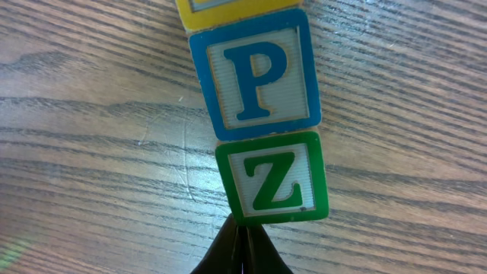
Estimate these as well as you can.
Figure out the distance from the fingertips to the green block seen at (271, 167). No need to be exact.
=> The straight-line distance between the gripper tips and the green block seen at (271, 167) is 3 cm.
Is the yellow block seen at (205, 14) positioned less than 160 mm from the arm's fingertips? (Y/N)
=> Y
